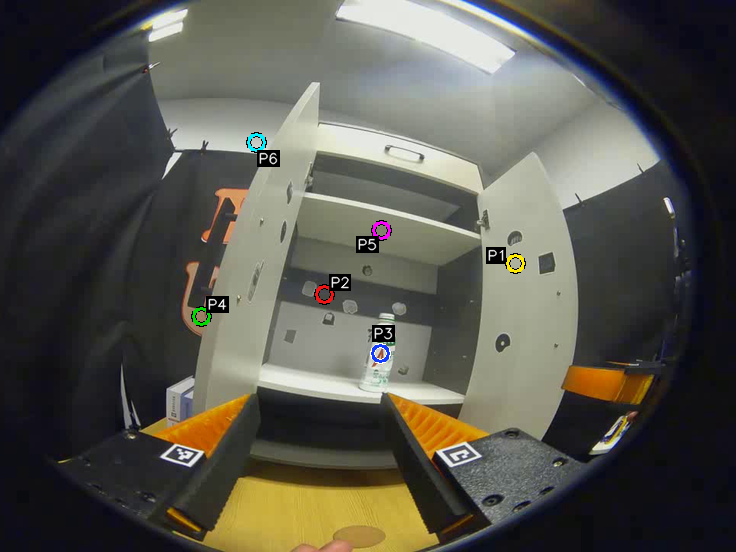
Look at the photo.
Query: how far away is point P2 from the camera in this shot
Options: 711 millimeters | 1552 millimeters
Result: 711 millimeters
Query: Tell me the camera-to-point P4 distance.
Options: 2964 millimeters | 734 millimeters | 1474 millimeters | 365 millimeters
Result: 734 millimeters
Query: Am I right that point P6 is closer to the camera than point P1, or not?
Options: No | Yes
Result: No
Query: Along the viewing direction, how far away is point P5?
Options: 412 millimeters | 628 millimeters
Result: 628 millimeters
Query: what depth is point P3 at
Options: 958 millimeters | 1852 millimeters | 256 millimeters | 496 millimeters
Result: 496 millimeters
